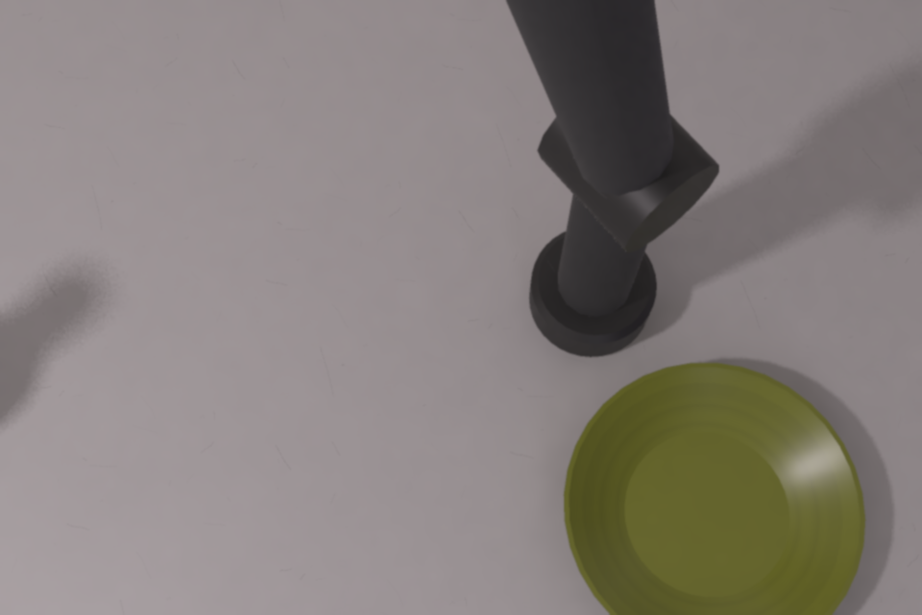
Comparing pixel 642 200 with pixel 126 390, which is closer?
pixel 642 200

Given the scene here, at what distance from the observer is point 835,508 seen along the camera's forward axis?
0.667 m

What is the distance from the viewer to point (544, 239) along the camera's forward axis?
738 mm

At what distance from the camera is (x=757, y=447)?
690 millimetres

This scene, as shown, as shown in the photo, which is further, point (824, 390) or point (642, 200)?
point (824, 390)

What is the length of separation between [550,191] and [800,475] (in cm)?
22.7

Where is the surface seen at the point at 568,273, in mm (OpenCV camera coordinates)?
(58, -19, 650)

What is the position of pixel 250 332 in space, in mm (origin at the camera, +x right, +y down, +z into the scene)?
(-127, 15, 721)

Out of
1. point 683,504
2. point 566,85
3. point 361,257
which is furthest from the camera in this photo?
point 361,257

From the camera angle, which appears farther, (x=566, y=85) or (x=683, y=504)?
(x=683, y=504)

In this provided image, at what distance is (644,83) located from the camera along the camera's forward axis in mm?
398

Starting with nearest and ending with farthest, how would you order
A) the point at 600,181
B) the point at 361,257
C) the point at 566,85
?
1. the point at 566,85
2. the point at 600,181
3. the point at 361,257

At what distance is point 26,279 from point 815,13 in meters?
0.532

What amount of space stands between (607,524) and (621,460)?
0.123 ft

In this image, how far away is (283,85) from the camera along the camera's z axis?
2.541 feet

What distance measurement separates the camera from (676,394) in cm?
68.9

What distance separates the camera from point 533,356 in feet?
2.344

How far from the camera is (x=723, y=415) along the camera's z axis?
2.273 ft

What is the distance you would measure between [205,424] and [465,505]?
16.0 cm

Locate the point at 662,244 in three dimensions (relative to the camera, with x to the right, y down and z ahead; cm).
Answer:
(12.4, -3.9, 73.6)

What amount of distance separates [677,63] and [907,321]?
0.217 metres

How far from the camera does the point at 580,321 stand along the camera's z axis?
26.95 inches
